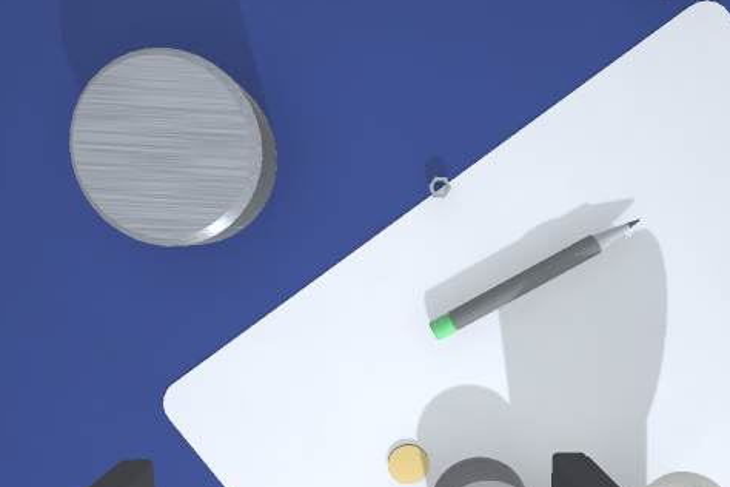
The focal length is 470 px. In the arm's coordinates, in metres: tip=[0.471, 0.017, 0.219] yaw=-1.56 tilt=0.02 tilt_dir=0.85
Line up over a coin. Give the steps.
Coin: at (408, 464)
Spot straight below the gripper: (371, 356)
Error right in the image ≈ 0.018 m
Error up in the image ≈ -0.060 m
Image right, in the arm's axes = (cos(yaw), sin(yaw)) = (cos(-1.56), sin(-1.56)) = (0.011, -1.000)
Image up, in the arm's axes = (-sin(yaw), cos(yaw)) = (1.000, 0.011)
Move = error right × image right + error up × image up = 0.018 × (0.011, -1.000) + (-0.060) × (1.000, 0.011) = (-0.060, -0.019) m
Goal = tip + move = (0.471, 0.017) + (-0.060, -0.019) = (0.411, -0.002) m
Length of the move = √((-0.060)² + (-0.019)²) = 0.063 m
Lined up already (within 0.02 m)? 0.063 ≥ 0.02, so no
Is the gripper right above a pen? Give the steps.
Pen: at (525, 281)
Spot straight below the gripper: (371, 356)
Error right in the image ≈ 0.077 m
Error up in the image ≈ 0.040 m
Image right, in the arm's axes = (cos(yaw), sin(yaw)) = (cos(-1.56), sin(-1.56)) = (0.011, -1.000)
Image up, in the arm's axes = (-sin(yaw), cos(yaw)) = (1.000, 0.011)
Move = error right × image right + error up × image up = 0.077 × (0.011, -1.000) + 0.040 × (1.000, 0.011) = (0.041, -0.077) m
Goal = tip + move = (0.471, 0.017) + (0.041, -0.077) = (0.512, -0.060) m
Length of the move = √(0.041² + (-0.077)²) = 0.087 m
Lined up (within 0.02 m)? 0.087 ≥ 0.02, so no
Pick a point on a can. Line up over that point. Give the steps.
Can: at (171, 148)
Spot straight below the gripper: (371, 356)
Error right in the image ≈ -0.084 m
Error up in the image ≈ 0.104 m
Image right, in the arm's axes = (cos(yaw), sin(yaw)) = (cos(-1.56), sin(-1.56)) = (0.011, -1.000)
Image up, in the arm's axes = (-sin(yaw), cos(yaw)) = (1.000, 0.011)
Move = error right × image right + error up × image up = -0.084 × (0.011, -1.000) + 0.104 × (1.000, 0.011) = (0.103, 0.085) m
Goal = tip + move = (0.471, 0.017) + (0.103, 0.085) = (0.574, 0.102) m
Length of the move = √(0.103² + 0.085²) = 0.134 m
Lined up already (within 0.02 m)? 0.134 ≥ 0.02, so no
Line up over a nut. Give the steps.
Nut: at (445, 182)
Spot straight below the gripper: (371, 356)
Error right in the image ≈ 0.038 m
Error up in the image ≈ 0.090 m
Image right, in the arm's axes = (cos(yaw), sin(yaw)) = (cos(-1.56), sin(-1.56)) = (0.011, -1.000)
Image up, in the arm's axes = (-sin(yaw), cos(yaw)) = (1.000, 0.011)
Move = error right × image right + error up × image up = 0.038 × (0.011, -1.000) + 0.090 × (1.000, 0.011) = (0.090, -0.037) m
Goal = tip + move = (0.471, 0.017) + (0.090, -0.037) = (0.561, -0.020) m
Length of the move = √(0.090² + (-0.037)²) = 0.097 m
Lined up already (within 0.02 m)? 0.097 ≥ 0.02, so no
